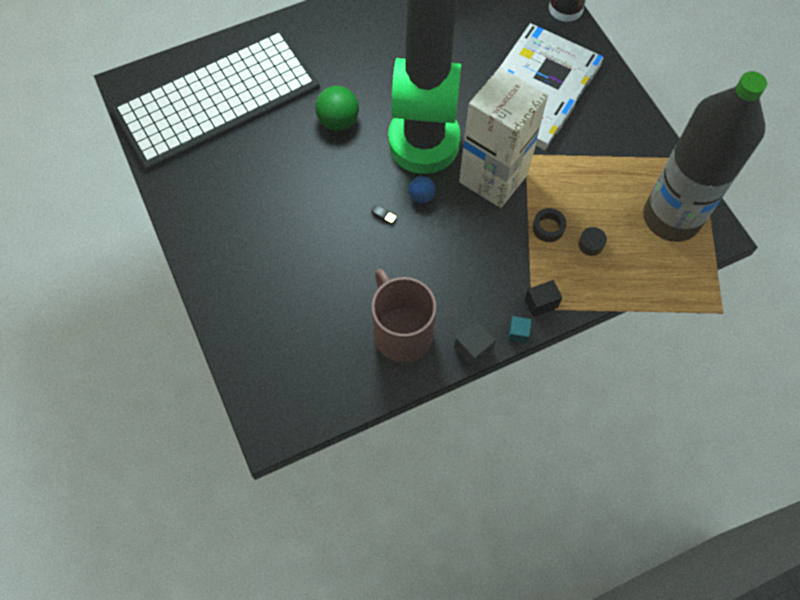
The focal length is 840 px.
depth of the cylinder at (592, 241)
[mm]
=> approximately 1202 millimeters
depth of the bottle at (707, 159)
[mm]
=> approximately 1037 millimeters
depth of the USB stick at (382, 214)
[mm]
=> approximately 1231 millimeters
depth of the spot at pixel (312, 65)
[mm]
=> approximately 1353 millimeters
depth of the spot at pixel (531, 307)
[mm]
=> approximately 1167 millimeters
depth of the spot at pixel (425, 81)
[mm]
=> approximately 1120 millimeters
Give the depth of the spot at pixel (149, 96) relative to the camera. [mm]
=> approximately 1308 millimeters
